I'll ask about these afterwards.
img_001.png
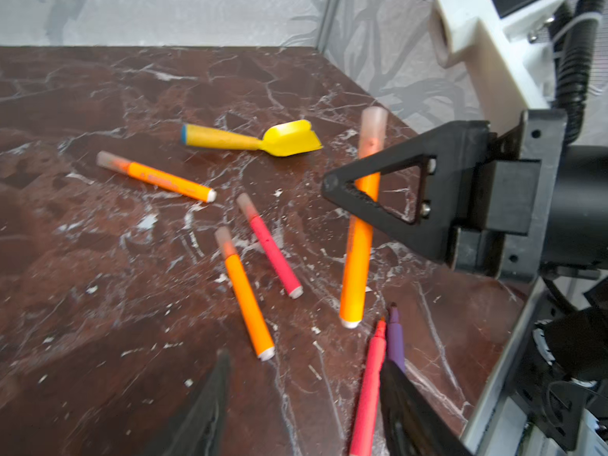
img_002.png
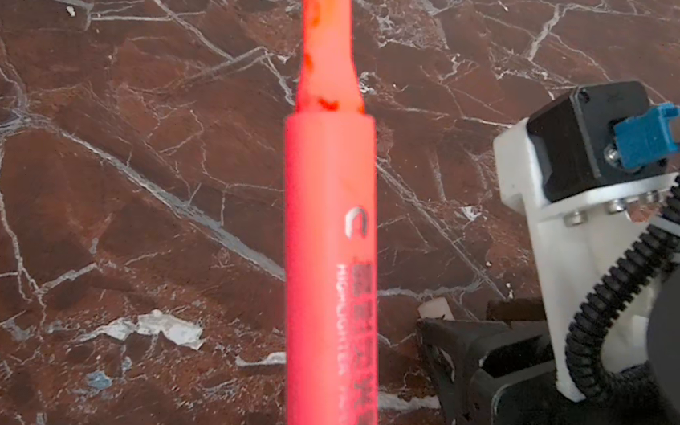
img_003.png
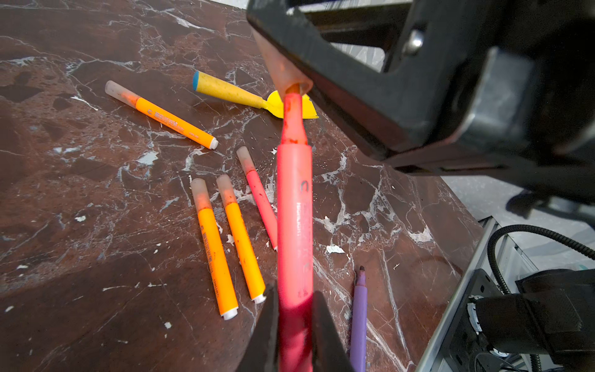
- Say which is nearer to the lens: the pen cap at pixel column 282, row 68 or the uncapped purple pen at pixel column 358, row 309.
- It's the pen cap.
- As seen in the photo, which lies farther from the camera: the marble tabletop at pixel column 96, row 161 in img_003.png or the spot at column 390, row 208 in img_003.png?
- The spot at column 390, row 208 in img_003.png, it's more distant.
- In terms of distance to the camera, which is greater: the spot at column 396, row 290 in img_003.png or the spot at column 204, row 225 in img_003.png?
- Farther: the spot at column 396, row 290 in img_003.png
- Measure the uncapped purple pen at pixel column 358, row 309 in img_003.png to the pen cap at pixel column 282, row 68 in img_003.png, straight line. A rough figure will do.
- roughly 24 cm
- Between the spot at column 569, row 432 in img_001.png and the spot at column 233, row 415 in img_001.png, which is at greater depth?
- The spot at column 569, row 432 in img_001.png, by depth.
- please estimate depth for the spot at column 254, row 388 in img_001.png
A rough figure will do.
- Its depth is about 22 cm.
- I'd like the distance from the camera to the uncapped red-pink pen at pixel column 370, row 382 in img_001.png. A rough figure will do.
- Estimated at 23 cm.
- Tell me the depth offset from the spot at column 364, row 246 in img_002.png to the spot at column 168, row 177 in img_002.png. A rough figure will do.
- The spot at column 168, row 177 in img_002.png is 22 cm farther back.
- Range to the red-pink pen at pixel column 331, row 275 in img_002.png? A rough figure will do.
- Roughly 8 cm from the viewpoint.
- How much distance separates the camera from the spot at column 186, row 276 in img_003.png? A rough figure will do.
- Around 19 cm.
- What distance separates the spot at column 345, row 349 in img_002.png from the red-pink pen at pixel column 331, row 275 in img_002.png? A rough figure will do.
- About 1 cm apart.
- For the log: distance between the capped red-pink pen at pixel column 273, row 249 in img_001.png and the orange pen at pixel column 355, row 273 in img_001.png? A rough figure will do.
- It comes to 14 cm.
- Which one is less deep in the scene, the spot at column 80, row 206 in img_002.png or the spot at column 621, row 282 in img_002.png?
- It looks like the spot at column 621, row 282 in img_002.png is nearer.
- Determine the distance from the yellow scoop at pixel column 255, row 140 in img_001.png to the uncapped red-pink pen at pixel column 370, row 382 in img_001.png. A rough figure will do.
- 32 cm or so.
